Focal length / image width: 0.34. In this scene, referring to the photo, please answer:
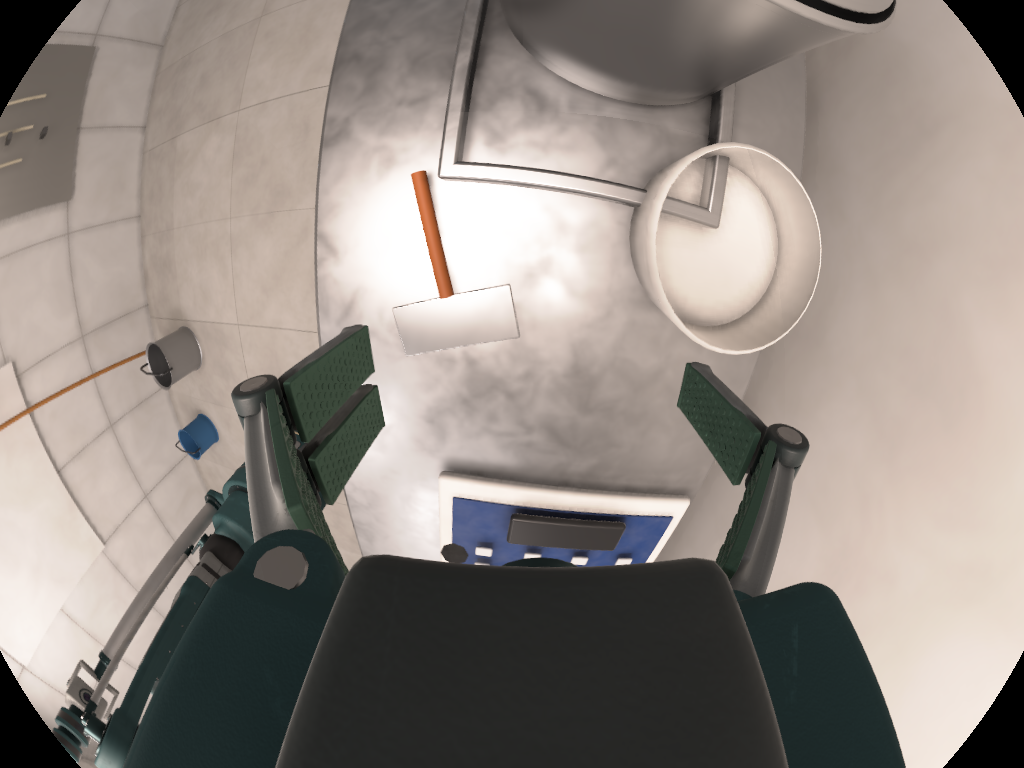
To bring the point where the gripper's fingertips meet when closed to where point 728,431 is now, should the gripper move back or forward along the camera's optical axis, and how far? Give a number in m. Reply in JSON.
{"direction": "back", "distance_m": 0.052}

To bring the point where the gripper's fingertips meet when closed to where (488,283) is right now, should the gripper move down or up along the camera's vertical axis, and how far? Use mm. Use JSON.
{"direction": "up", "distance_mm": 139}

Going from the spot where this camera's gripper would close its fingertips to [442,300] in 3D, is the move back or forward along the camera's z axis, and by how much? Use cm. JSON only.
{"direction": "forward", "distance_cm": 30.4}

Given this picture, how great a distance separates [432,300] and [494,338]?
0.347 feet

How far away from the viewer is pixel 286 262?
4.457 feet

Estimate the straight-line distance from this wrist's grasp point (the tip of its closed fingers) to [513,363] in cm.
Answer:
35.0

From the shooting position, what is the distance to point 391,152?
15.36 inches

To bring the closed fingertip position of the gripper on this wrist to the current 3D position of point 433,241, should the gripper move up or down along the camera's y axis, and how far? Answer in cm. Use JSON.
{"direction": "up", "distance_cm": 18.7}

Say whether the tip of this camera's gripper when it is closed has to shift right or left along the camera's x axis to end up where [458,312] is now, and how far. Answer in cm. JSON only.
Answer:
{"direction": "left", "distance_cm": 8.5}

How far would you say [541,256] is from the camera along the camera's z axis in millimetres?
451

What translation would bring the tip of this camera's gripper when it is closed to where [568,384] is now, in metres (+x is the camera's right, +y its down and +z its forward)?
(0.079, 0.002, 0.359)

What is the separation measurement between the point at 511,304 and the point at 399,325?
171 mm

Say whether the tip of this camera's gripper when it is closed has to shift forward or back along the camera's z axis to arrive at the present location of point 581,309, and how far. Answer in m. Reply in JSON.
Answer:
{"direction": "forward", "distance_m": 0.305}

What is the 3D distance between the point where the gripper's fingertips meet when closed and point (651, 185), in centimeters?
35.1

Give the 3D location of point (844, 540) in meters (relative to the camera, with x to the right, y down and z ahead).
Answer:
(0.721, 0.339, 0.451)

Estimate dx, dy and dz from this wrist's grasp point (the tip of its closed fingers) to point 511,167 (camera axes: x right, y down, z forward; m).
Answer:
(-0.009, -0.264, 0.194)

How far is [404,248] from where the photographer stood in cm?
45.4

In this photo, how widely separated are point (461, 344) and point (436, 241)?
15.6 cm

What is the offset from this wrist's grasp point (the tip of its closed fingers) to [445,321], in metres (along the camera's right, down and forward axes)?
(-0.105, -0.089, 0.318)

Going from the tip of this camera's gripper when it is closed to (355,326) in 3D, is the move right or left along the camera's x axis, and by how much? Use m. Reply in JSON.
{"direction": "left", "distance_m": 0.086}
